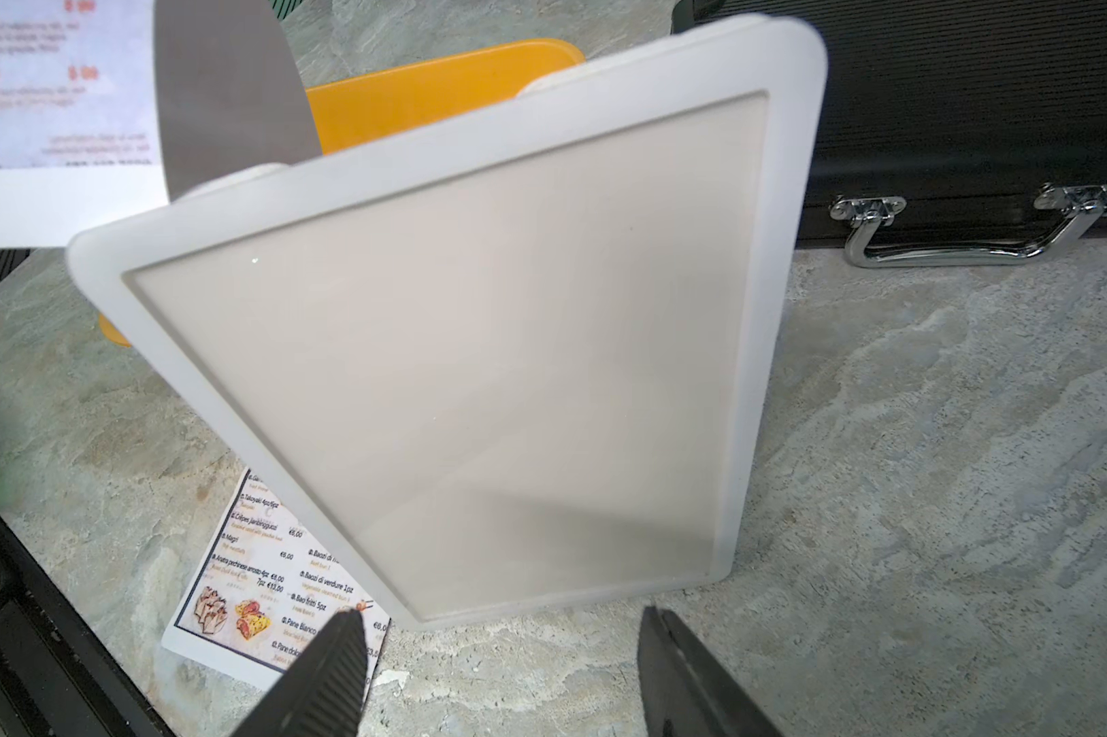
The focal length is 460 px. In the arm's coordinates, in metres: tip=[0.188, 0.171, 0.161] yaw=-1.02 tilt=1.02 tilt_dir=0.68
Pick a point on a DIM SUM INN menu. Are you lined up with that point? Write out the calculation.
DIM SUM INN menu: pixel (269, 588)
Spot straight below the gripper: (554, 660)
Error right in the image: about -0.166 m
Error up in the image: about 0.033 m
Image right, in the arm's axes = (cos(yaw), sin(yaw)) = (cos(-1.02), sin(-1.02)) = (0.523, -0.852)
Image up, in the arm's axes = (-sin(yaw), cos(yaw)) = (0.852, 0.523)
Move = error right * image right + error up * image up = -0.166 * (0.523, -0.852) + 0.033 * (0.852, 0.523) = (-0.059, 0.159) m
Target = tip + move = (0.188, 0.171) + (-0.059, 0.159) = (0.129, 0.330) m
Distance to move = sqrt((-0.059)^2 + 0.159^2) = 0.170 m
Lined up (within 0.02 m)? 0.170 >= 0.02, so no
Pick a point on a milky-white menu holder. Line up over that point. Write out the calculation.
Milky-white menu holder: pixel (463, 319)
Spot straight below the gripper: (554, 660)
Error right in the image: about -0.005 m
Error up in the image: about 0.066 m
Image right, in the arm's axes = (cos(yaw), sin(yaw)) = (cos(-1.02), sin(-1.02)) = (0.523, -0.852)
Image up, in the arm's axes = (-sin(yaw), cos(yaw)) = (0.852, 0.523)
Move = error right * image right + error up * image up = -0.005 * (0.523, -0.852) + 0.066 * (0.852, 0.523) = (0.054, 0.039) m
Target = tip + move = (0.188, 0.171) + (0.054, 0.039) = (0.242, 0.210) m
Distance to move = sqrt(0.054^2 + 0.039^2) = 0.067 m
Lined up to begin with (within 0.02 m)? 0.067 >= 0.02, so no
